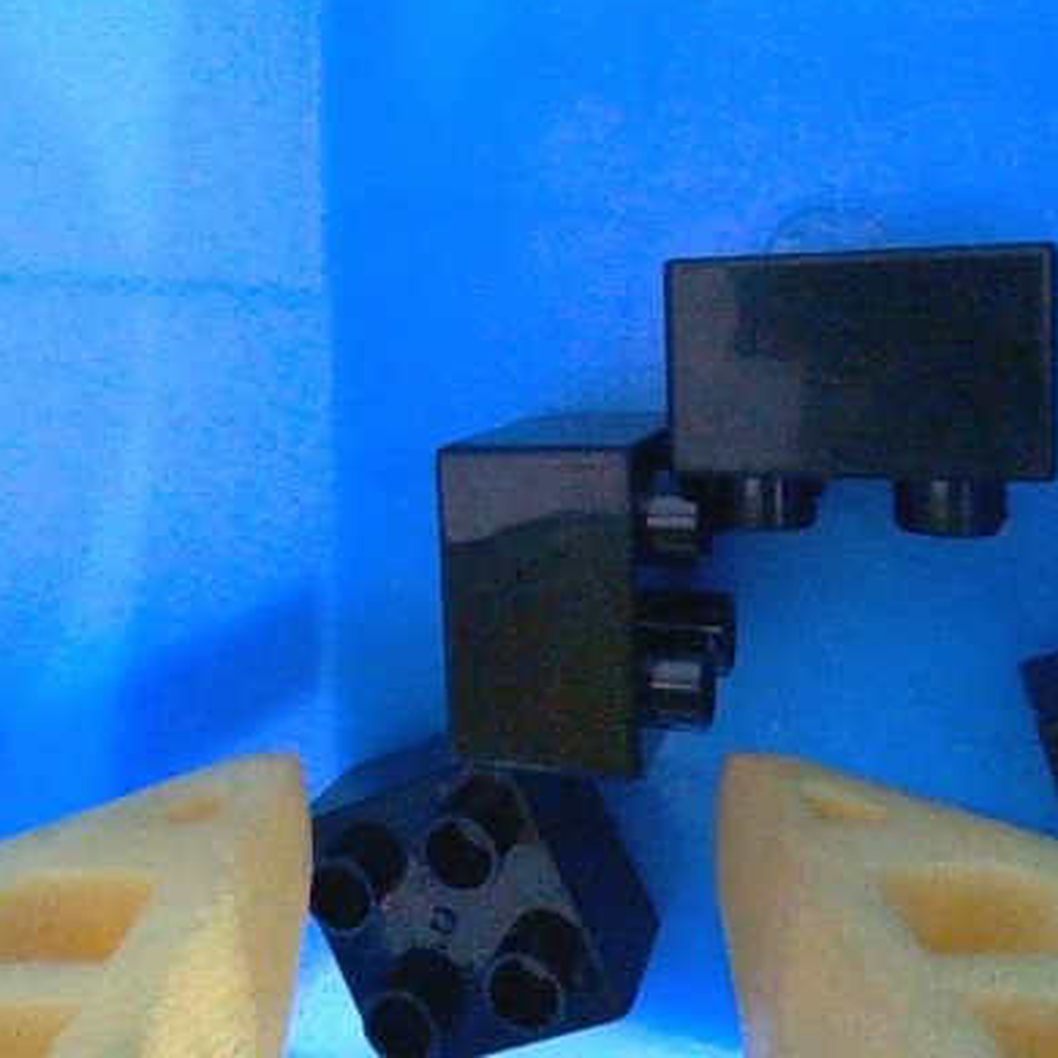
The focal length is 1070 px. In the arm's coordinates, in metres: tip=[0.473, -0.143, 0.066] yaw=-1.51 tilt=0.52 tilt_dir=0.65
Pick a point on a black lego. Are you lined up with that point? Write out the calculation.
Black lego: at (477, 926)
Where the gripper would land: (537, 776)
Gap right in the picture ≈ -0.011 m
Gap up in the picture ≈ -0.023 m
Picture right, in the arm's axes = (cos(yaw), sin(yaw)) = (cos(-1.51), sin(-1.51)) = (0.061, -0.998)
Picture up, in the arm's axes = (-sin(yaw), cos(yaw)) = (0.998, 0.061)
Move = gap right · picture right + gap up · picture up = -0.011 · (0.061, -0.998) + (-0.023) · (0.998, 0.061) = (-0.024, 0.010) m
Target = tip + move = (0.473, -0.143) + (-0.024, 0.010) = (0.449, -0.133) m
Length of the move = √((-0.024)² + 0.010²) = 0.026 m
Lined up (within 0.02 m)? 0.026 ≥ 0.02, so no
